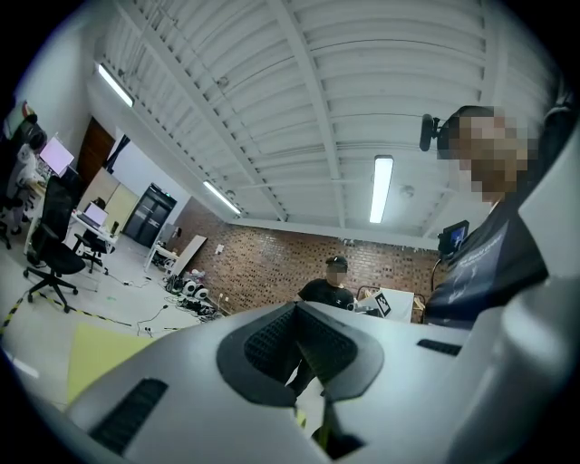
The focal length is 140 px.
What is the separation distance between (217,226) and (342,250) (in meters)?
4.275

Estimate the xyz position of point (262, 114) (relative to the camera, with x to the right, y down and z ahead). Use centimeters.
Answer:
(-39.8, -156.3, 142.2)

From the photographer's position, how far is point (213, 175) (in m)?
2.937

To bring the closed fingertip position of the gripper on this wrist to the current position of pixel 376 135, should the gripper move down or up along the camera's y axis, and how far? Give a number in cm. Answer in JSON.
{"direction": "up", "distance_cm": 121.3}

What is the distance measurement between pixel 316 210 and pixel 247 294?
247.6cm

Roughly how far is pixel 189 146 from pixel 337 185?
10.049ft

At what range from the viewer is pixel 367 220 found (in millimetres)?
2699

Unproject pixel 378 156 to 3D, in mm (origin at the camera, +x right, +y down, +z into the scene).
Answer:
(832, -777, 1116)

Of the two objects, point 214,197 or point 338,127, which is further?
point 214,197

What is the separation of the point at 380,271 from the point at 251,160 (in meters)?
3.046

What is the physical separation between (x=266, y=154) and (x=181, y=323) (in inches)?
118.93

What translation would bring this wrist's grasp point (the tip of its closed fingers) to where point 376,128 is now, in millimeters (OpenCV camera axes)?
(921, -1254, 1060)

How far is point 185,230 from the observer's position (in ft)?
18.233

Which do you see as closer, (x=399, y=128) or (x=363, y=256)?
(x=399, y=128)

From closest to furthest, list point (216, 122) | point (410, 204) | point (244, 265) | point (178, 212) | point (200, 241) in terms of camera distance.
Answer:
point (216, 122)
point (410, 204)
point (244, 265)
point (200, 241)
point (178, 212)

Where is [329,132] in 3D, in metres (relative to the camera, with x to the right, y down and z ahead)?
(0.391, -1.114, 1.266)

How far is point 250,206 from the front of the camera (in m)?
3.799

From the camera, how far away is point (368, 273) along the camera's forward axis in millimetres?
2274

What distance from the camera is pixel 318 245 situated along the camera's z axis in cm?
291.6

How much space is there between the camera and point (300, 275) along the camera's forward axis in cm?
274.1

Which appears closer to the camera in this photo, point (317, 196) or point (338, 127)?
point (338, 127)

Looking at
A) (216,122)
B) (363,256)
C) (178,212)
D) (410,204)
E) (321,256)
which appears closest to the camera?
(216,122)

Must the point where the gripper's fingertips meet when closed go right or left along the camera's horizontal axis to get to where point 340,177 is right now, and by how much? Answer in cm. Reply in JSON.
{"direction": "right", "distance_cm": 67.1}

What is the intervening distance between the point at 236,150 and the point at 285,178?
0.969m

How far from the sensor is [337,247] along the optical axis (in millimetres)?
2729

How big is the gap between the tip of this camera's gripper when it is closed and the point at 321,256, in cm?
275.1

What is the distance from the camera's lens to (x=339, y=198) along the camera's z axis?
2.220 metres
